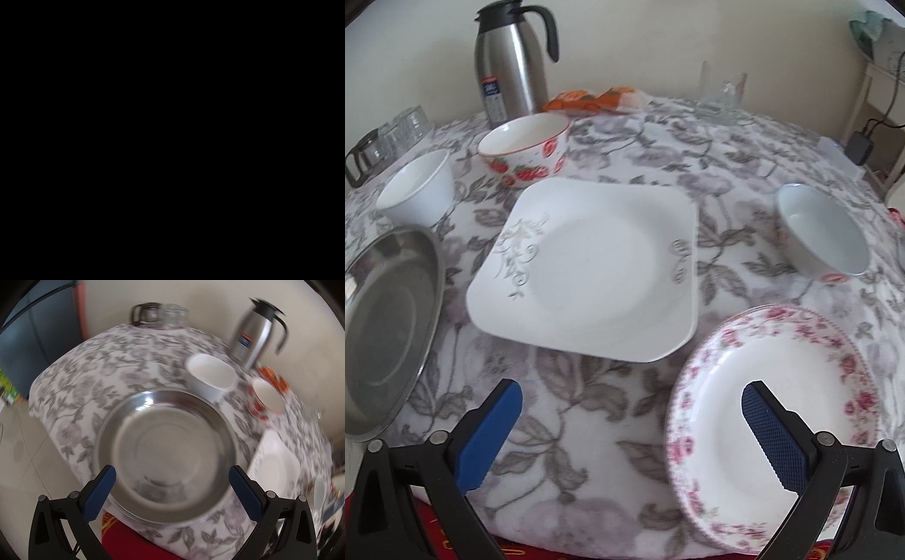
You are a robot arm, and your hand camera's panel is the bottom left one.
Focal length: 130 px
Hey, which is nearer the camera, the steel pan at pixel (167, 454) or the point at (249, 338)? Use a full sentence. Between the steel pan at pixel (167, 454) and the point at (249, 338), the one closer to the camera is the steel pan at pixel (167, 454).
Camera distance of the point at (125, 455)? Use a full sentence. Seen from the camera, the point at (125, 455) lies at a depth of 206 mm.
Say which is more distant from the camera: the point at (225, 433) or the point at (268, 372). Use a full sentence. Of the two, the point at (225, 433) and the point at (268, 372), the farther is the point at (268, 372).
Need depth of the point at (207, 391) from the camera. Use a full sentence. The point at (207, 391) has a depth from the camera of 246 mm.
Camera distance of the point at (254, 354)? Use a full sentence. The z-distance from the camera to the point at (254, 354) is 348 mm.
